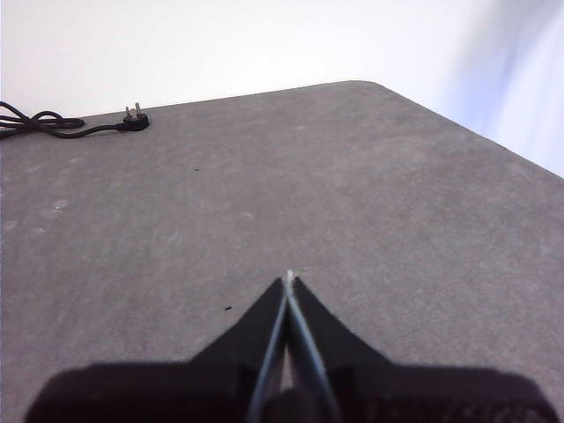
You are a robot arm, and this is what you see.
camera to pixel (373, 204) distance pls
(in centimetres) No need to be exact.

About 40cm

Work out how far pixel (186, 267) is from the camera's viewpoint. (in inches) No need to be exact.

About 13in

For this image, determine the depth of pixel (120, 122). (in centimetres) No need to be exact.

About 65cm

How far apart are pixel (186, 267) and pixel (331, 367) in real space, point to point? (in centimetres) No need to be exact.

About 27cm

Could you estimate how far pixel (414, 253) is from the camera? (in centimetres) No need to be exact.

About 34cm

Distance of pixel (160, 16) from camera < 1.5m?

Yes

